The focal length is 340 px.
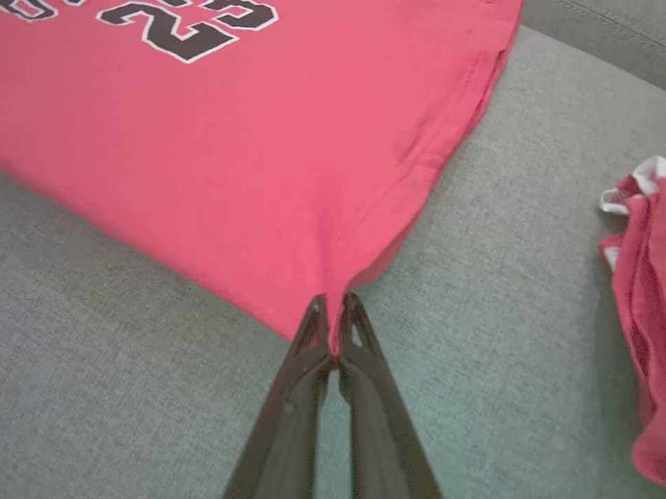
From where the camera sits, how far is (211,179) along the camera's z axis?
15.5cm

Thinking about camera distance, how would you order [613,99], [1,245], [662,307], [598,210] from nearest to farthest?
1. [662,307]
2. [1,245]
3. [598,210]
4. [613,99]

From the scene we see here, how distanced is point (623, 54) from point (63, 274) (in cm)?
51.0

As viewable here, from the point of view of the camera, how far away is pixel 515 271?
0.171 meters

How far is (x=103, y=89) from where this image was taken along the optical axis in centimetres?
17.6

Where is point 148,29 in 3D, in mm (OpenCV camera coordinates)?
(-106, -127, 202)

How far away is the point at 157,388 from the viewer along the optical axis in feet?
0.472

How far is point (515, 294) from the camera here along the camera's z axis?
16.6 centimetres

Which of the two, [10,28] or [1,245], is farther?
[10,28]

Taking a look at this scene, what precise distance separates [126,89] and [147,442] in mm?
171

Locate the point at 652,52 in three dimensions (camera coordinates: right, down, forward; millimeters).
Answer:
(319, -198, 340)

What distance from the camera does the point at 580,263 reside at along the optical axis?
0.578 feet

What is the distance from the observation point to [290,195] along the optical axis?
0.500 feet

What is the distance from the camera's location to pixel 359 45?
21.2 centimetres

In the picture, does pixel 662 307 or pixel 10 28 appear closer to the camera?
pixel 662 307

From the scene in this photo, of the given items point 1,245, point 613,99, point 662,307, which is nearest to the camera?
point 662,307

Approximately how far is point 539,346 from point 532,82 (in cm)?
18.0

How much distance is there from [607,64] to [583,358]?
0.248 metres

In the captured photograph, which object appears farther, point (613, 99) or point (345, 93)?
point (613, 99)

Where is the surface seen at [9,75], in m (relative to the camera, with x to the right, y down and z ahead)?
(-0.169, -0.092, 0.176)

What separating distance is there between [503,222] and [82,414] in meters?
0.221

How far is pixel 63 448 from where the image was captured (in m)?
0.136

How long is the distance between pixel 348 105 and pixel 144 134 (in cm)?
10.1
